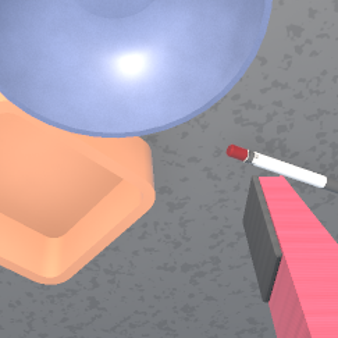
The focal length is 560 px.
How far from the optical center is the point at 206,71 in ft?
0.898

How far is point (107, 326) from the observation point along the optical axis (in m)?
0.462

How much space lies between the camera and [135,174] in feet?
1.017

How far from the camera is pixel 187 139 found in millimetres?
345

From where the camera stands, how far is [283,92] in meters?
0.328

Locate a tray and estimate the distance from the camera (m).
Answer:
(39, 188), 0.357 m

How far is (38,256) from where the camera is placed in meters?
0.368

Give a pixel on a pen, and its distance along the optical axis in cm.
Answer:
(301, 174), 36.0 cm

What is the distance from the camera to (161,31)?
287 mm
